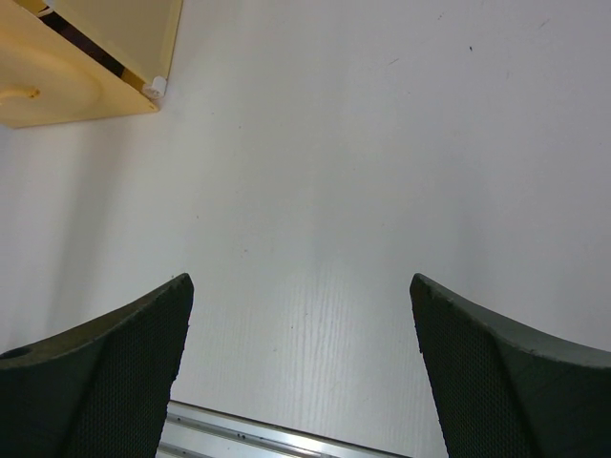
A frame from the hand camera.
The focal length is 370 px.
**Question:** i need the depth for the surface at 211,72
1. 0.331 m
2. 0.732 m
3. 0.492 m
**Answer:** 3

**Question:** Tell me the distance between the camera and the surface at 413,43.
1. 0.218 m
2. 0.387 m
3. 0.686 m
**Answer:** 2

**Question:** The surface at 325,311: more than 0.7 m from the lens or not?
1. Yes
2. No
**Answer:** 2

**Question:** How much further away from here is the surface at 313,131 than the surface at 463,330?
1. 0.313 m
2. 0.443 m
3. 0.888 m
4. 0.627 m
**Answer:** 1

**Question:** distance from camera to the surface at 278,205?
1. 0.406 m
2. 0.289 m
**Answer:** 1

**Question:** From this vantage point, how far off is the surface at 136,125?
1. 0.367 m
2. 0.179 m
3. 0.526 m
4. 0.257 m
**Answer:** 3

